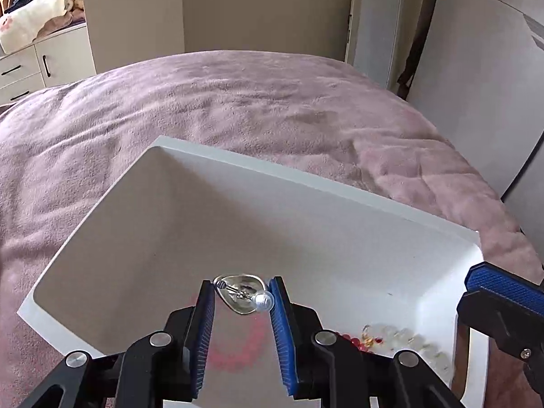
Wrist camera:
**What's the range from the camera to the pink bed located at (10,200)?**
approx. 0.282 m

**the silver earring, width**
approx. 0.021 m

**From where this photo was taken, how far away is the white tray?**
approx. 0.198 m

